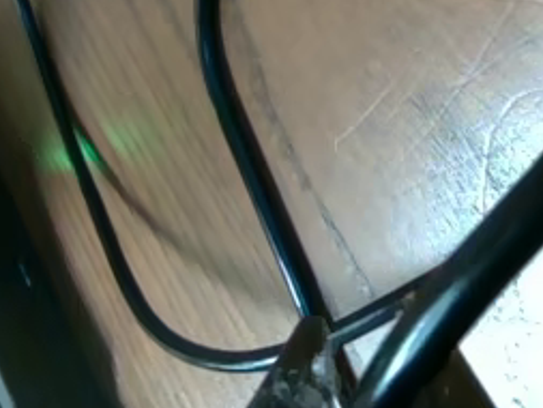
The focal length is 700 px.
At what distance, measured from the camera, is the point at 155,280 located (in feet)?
0.68

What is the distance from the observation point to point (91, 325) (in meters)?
0.25

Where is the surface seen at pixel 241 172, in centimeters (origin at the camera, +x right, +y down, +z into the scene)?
(-0.6, -0.7, 16.1)

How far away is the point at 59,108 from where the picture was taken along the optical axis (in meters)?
0.23

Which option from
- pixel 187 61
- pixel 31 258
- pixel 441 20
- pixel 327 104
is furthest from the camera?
pixel 31 258

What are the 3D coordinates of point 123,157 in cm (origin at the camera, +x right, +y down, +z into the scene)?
(-4.2, -1.4, 20.9)

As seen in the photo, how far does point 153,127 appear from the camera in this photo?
0.631 feet

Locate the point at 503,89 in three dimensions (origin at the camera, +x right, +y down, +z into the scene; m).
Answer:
(0.038, -0.019, 0.110)

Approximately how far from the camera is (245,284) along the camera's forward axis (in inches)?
6.90

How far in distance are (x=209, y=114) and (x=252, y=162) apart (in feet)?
0.07

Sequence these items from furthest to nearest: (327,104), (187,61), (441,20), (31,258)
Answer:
(31,258) > (187,61) > (327,104) > (441,20)

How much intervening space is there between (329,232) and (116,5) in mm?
94

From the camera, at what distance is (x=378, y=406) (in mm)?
76

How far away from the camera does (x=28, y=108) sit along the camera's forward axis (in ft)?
0.82

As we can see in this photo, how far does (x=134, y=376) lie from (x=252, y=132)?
105mm

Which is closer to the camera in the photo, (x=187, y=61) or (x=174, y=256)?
(x=187, y=61)

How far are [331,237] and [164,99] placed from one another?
65mm

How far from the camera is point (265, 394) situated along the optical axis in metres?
0.08

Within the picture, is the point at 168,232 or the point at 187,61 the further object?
the point at 168,232

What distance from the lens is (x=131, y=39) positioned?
0.19 metres

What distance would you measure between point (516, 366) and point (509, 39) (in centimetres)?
5.6

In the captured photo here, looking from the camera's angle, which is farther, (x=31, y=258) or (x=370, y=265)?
(x=31, y=258)

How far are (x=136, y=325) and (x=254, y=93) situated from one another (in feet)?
0.32
